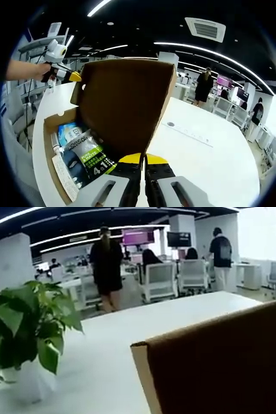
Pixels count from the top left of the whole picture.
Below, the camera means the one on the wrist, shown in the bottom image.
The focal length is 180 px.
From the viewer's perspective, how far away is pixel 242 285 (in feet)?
14.342

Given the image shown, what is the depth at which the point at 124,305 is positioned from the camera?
306.4cm

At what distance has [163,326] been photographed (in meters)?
0.733

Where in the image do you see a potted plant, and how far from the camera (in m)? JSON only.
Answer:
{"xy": [13, 328], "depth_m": 0.252}

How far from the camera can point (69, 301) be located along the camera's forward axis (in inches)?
18.84

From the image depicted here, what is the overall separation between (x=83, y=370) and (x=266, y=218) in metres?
5.808

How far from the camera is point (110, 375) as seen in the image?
47.0 centimetres

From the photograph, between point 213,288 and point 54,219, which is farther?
point 54,219

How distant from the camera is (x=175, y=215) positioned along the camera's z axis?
6012 millimetres

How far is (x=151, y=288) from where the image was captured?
2.696 m

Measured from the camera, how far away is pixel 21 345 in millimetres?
311

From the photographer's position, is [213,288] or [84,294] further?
[213,288]

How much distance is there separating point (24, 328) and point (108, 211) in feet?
18.905

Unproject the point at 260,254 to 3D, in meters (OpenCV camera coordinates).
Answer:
(3.448, -1.806, 4.290)

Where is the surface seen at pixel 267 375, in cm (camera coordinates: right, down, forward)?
(15.0, 7.1, 16.1)

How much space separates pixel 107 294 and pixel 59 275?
2.965 metres

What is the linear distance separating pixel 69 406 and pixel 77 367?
17.1 cm

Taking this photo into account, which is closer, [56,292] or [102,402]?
[102,402]
